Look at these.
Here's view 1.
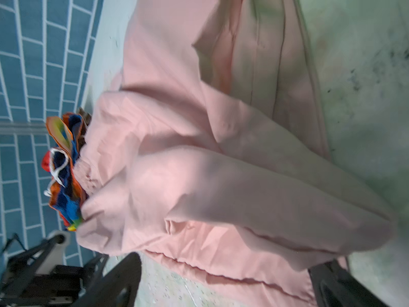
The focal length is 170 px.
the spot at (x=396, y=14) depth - 0.080 m.
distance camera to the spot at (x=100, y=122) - 0.297 m.
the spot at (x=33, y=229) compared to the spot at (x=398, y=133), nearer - The spot at (x=398, y=133).
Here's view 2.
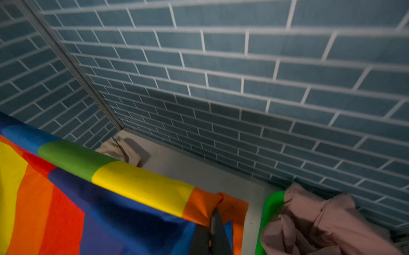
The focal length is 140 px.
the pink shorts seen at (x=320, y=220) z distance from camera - 0.364 m.
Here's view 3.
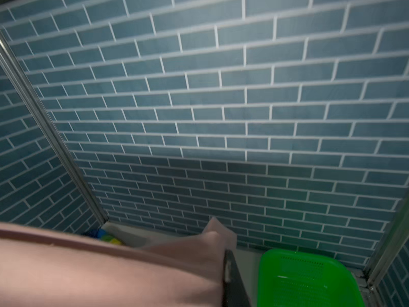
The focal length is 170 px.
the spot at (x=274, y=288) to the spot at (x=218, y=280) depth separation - 0.466 m.
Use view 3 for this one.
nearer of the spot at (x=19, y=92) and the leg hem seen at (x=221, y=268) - The leg hem seen at (x=221, y=268).
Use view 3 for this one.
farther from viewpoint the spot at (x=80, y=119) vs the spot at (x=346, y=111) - The spot at (x=80, y=119).
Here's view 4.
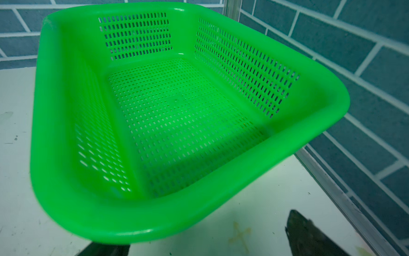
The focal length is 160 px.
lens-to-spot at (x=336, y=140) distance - 0.240 m.
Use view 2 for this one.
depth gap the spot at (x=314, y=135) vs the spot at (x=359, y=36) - 0.132 m.
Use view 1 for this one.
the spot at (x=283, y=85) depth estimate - 0.123 m.
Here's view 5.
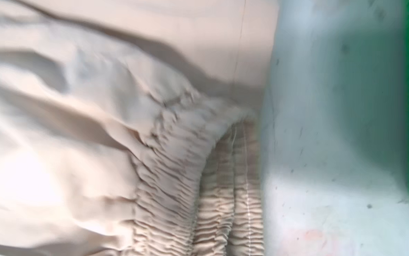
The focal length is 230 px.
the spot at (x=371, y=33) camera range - 0.190 m.
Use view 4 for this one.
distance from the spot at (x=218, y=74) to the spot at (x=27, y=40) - 0.387 m.
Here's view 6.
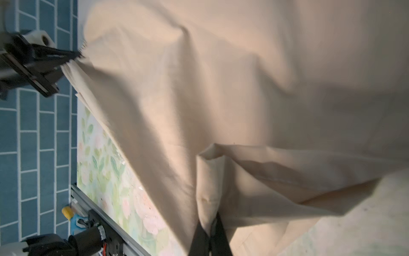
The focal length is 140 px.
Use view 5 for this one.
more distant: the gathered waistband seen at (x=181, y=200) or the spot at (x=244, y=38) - The spot at (x=244, y=38).
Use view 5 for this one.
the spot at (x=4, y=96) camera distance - 0.151 m.
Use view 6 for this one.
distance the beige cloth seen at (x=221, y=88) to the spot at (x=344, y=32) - 0.122 m.
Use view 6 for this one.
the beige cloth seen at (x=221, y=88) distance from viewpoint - 0.188 m.
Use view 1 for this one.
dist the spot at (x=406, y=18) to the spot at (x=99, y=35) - 0.593 m.
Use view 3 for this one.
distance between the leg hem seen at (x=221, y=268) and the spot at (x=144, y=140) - 0.599 m.
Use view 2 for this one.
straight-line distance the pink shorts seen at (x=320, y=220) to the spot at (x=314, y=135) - 0.212 m.
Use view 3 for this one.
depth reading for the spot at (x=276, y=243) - 0.636 m.
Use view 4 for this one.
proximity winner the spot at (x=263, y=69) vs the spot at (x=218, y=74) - The spot at (x=263, y=69).
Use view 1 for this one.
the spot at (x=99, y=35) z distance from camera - 0.485 m.
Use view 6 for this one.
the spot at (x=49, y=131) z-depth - 0.514 m.
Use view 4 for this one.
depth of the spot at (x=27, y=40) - 0.317 m.
